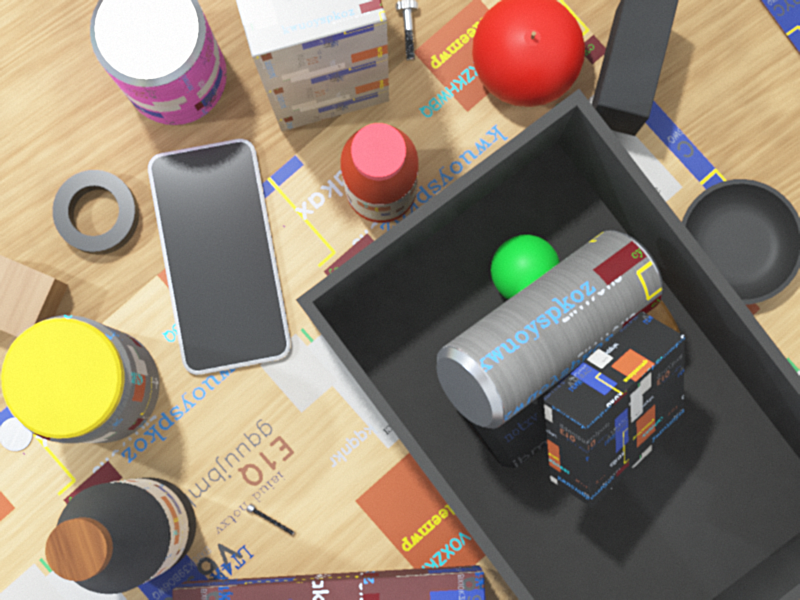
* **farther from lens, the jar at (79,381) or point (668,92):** point (668,92)
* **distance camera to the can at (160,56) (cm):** 92.9
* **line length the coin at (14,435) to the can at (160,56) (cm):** 26.7
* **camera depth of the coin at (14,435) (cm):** 102.9
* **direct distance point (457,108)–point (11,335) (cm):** 31.8
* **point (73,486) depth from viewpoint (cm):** 102.9
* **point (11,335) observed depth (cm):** 103.7
